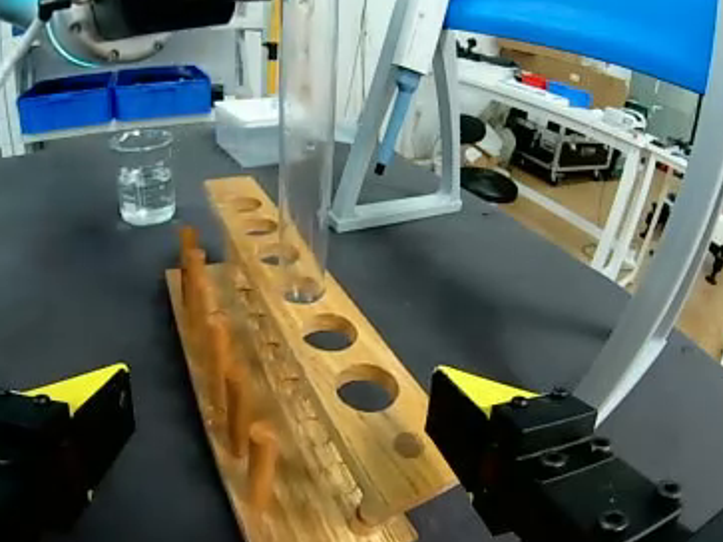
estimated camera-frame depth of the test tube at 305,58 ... 12 cm.
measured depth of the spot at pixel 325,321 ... 17 cm.
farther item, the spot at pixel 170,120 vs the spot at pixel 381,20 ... The spot at pixel 381,20.
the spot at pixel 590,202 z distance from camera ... 287 cm.
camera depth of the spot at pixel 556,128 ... 294 cm.
